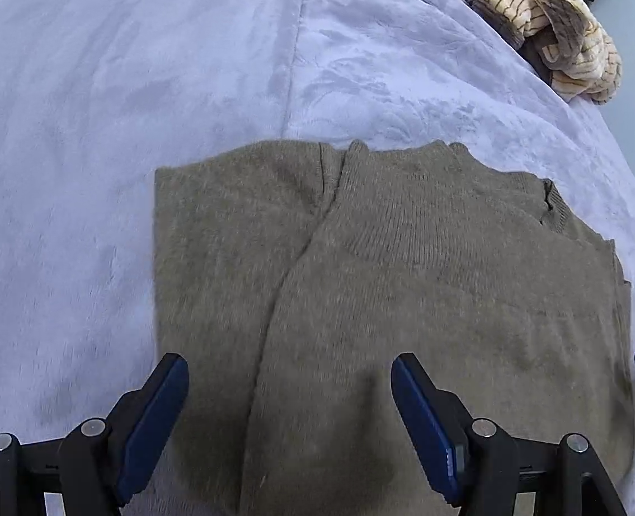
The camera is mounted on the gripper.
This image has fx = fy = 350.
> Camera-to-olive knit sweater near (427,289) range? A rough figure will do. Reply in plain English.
Seen from the camera, the olive knit sweater near (427,289) lies at a depth of 0.18 metres.
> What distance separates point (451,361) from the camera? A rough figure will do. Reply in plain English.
The camera sees point (451,361) at a depth of 0.17 metres.
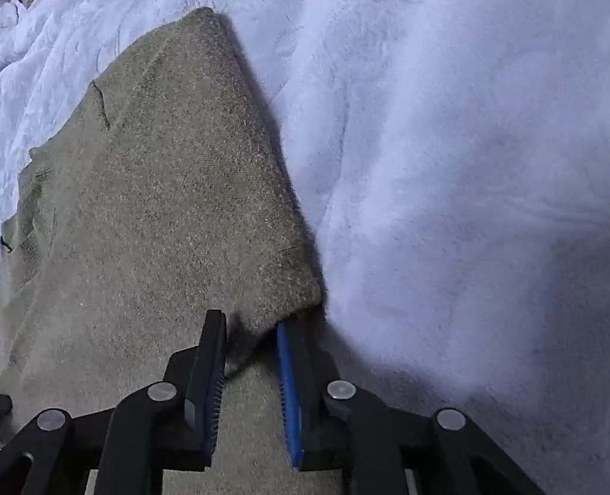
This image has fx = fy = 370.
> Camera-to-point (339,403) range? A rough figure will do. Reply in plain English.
Seen from the camera, point (339,403) lies at a depth of 0.08 metres.
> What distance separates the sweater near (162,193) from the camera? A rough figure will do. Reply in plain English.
The camera sees the sweater near (162,193) at a depth of 0.15 metres.
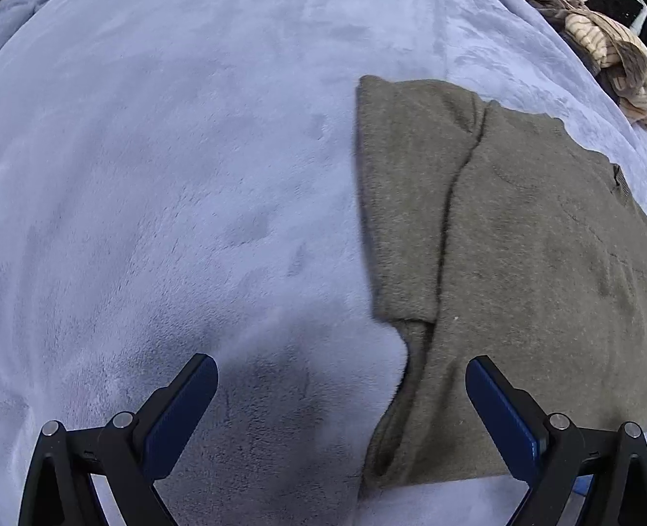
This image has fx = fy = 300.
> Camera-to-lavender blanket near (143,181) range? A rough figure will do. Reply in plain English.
Seen from the camera, the lavender blanket near (143,181) lies at a depth of 0.13 metres.
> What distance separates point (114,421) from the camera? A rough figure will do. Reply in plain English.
The camera sees point (114,421) at a depth of 0.06 metres.
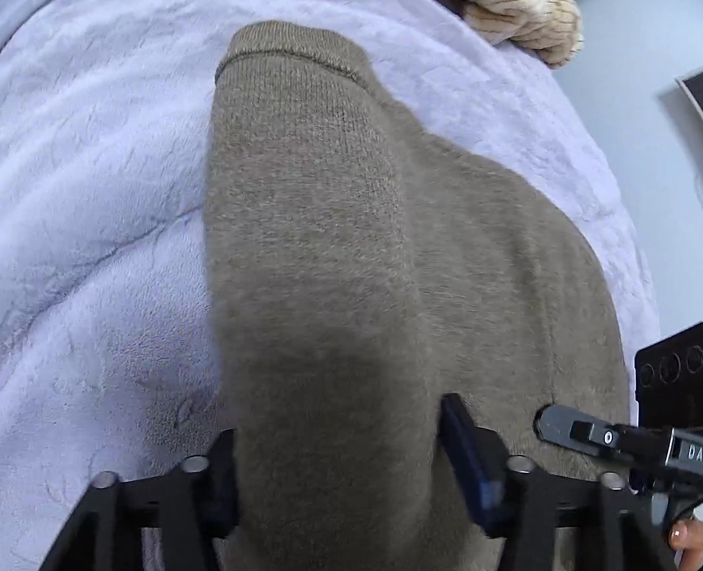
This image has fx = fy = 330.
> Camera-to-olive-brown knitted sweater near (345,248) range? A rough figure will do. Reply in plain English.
Seen from the camera, the olive-brown knitted sweater near (345,248) lies at a depth of 0.10 metres.
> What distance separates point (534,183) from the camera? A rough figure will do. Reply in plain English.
The camera sees point (534,183) at a depth of 0.21 metres.
